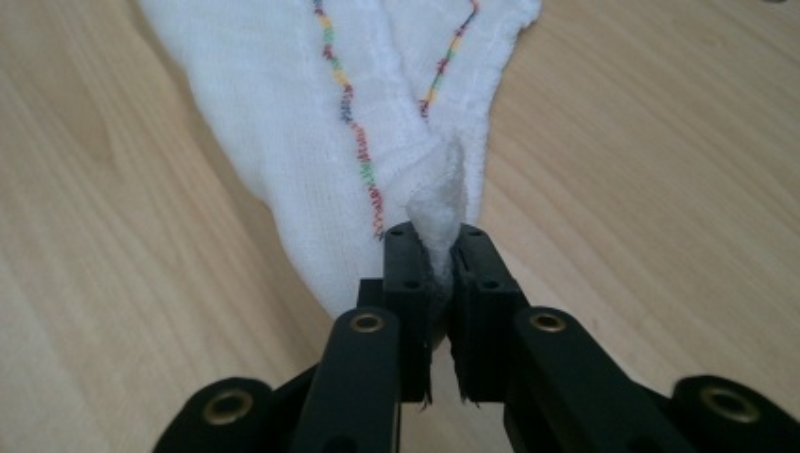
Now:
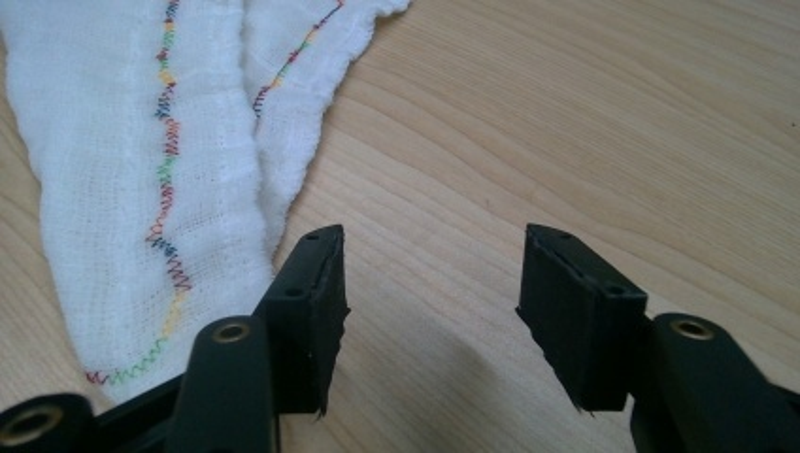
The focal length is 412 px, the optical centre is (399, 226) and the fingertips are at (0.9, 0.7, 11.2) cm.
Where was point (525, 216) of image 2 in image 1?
[631, 348]
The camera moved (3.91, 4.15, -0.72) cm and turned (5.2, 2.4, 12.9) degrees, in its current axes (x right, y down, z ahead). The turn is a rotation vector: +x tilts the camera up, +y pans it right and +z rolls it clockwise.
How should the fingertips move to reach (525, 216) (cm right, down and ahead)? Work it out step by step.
Same point in image 1: (631, 348)
Lens distortion: small
With the camera's turn undone = (631, 348) rotated by (-5.2, -2.4, -12.9) degrees = (640, 332)
Parallax in y = 332 - 216 = 116 px
Pixels from centre = 332 - 226 = 106 px
Depth = (focal length × move down - pixels from centre × move ahead) / parallax = (412 × 4.15 - 106 × (-0.72)) / 116 = (1709.8 - (-76.32)) / 116 = 1786.12 / 116 = 15.4 cm
Right of the camera = (x - centre x) × depth / focal length = (525 - 399) × 15.4 / 412 = 4.7 cm
Down from the camera = (y - centre y) × depth / focal length = (216 - 226) × 15.4 / 412 = -0.4 cm
Offset = (right, down, depth) - fingertips = (4.7, -0.4, 15.4) - (0.9, 0.7, 11.2) = (3.8, -1.1, 4.2) cm
Is that point where the fingertips would close? no
